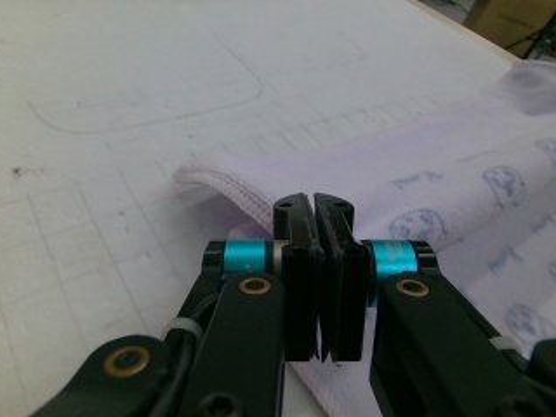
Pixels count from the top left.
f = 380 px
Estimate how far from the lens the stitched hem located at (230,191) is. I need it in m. 0.160 meters
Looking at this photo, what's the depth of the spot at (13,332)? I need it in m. 0.123 meters
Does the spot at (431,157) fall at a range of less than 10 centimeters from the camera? nope
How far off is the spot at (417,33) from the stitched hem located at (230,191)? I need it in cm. 36.9 centimeters
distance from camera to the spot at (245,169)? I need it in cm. 17.7 centimeters
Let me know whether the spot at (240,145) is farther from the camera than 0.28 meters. nope
